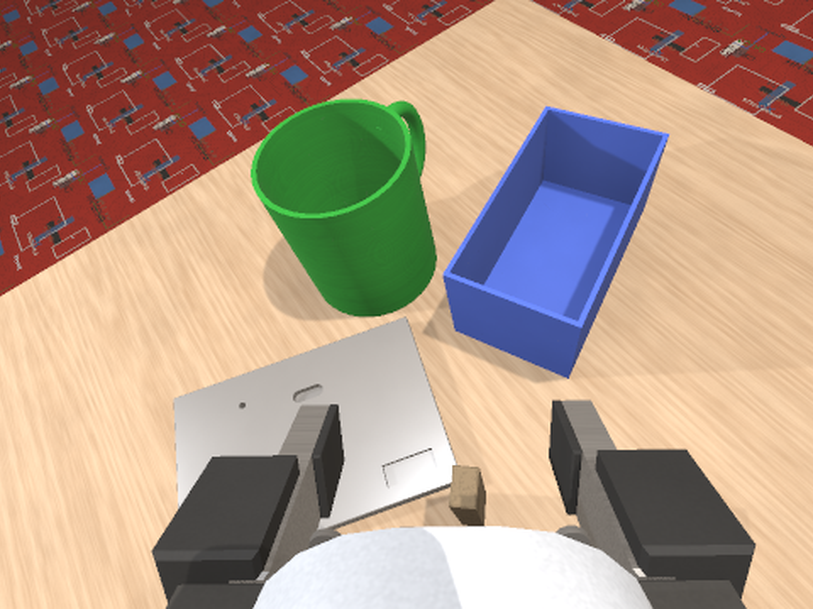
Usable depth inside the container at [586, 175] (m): 0.063m
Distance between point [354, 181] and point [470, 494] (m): 0.225m
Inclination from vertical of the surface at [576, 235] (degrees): 90°
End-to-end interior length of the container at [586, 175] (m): 0.134m
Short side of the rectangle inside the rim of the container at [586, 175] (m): 0.070m
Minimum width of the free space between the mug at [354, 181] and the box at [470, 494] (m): 0.124m
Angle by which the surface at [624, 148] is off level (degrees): 90°
